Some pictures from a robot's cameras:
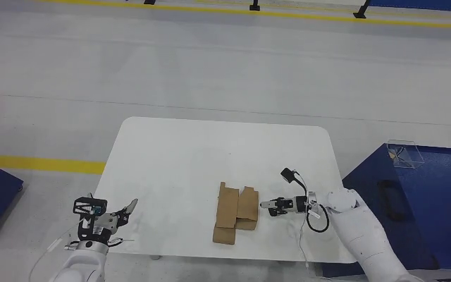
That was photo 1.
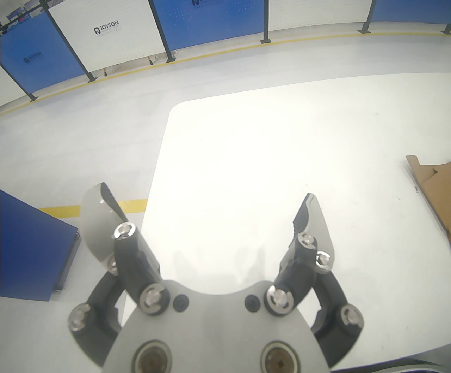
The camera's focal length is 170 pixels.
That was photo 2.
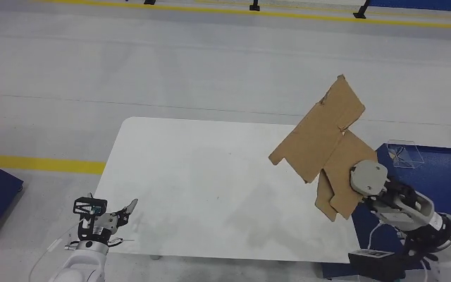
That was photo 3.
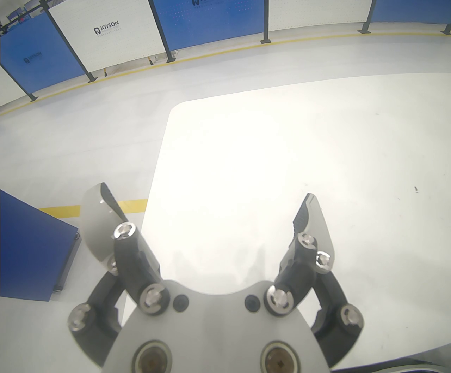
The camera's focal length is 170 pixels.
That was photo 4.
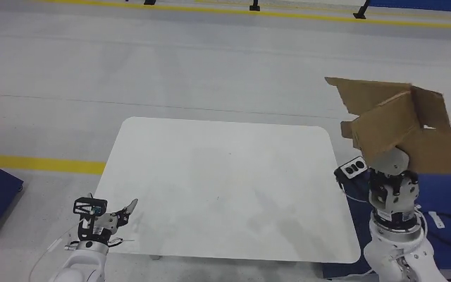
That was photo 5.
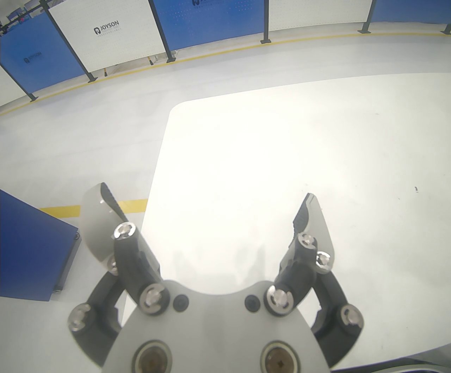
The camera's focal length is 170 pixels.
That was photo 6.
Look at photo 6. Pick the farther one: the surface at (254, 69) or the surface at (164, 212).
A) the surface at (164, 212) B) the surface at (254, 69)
B) the surface at (254, 69)
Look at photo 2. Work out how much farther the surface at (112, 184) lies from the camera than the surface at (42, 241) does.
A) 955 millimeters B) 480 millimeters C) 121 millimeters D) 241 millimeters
B) 480 millimeters
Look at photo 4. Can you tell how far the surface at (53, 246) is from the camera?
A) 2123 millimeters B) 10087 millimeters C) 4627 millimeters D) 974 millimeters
D) 974 millimeters
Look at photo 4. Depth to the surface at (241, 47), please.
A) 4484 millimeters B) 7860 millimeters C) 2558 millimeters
C) 2558 millimeters
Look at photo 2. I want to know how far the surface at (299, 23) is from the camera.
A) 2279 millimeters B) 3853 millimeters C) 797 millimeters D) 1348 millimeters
A) 2279 millimeters
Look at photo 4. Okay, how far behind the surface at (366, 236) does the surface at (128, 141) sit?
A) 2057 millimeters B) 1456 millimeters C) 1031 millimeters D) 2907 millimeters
B) 1456 millimeters
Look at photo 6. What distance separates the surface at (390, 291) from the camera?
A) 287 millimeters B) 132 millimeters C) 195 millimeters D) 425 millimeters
C) 195 millimeters
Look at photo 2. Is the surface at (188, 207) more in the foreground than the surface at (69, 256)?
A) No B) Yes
B) Yes
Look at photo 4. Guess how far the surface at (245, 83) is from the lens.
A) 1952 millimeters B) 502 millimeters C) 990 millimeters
A) 1952 millimeters
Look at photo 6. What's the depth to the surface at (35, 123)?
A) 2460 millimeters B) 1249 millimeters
A) 2460 millimeters
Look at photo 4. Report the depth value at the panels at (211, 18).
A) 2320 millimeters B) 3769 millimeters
A) 2320 millimeters
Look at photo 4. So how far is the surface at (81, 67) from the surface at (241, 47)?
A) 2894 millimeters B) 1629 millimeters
A) 2894 millimeters
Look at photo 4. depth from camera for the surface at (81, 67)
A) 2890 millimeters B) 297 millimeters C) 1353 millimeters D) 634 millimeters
A) 2890 millimeters
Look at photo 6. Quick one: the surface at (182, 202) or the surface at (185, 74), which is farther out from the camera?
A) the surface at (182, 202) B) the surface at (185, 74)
B) the surface at (185, 74)
